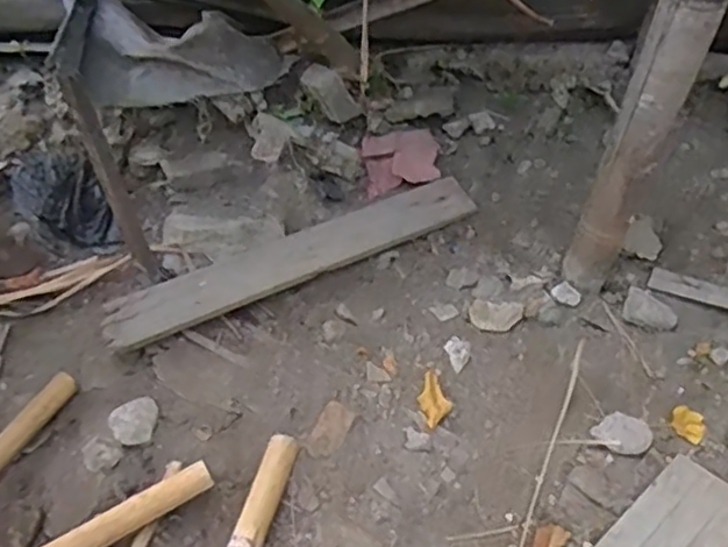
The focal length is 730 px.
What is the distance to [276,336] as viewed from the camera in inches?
42.24

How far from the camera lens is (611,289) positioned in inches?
42.03

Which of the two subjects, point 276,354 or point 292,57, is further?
point 292,57

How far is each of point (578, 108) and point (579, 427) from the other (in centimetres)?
59.2

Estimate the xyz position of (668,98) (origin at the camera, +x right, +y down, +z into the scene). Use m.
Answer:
(0.355, -0.204, 0.856)

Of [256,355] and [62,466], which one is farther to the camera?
[256,355]

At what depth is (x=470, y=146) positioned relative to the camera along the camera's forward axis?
50.18 inches

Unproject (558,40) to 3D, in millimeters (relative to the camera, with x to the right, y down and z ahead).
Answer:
(348, -417, 1309)

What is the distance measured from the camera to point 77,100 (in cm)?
92.2

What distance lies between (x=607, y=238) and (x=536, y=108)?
380mm

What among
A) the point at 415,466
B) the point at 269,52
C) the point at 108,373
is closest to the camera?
the point at 415,466

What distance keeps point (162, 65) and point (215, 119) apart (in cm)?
12.7

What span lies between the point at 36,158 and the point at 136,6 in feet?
1.12

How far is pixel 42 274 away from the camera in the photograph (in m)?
1.19

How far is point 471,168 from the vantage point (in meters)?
1.25

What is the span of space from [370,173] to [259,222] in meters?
0.22

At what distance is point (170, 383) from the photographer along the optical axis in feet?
3.34

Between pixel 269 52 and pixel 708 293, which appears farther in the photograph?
pixel 269 52

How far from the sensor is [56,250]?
3.947 feet

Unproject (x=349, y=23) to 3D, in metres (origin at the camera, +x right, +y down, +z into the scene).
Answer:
(-0.024, -0.413, 1.214)

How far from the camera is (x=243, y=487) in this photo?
0.91 meters

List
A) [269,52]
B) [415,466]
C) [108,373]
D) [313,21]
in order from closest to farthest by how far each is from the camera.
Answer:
[415,466], [108,373], [313,21], [269,52]

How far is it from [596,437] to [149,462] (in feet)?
1.88
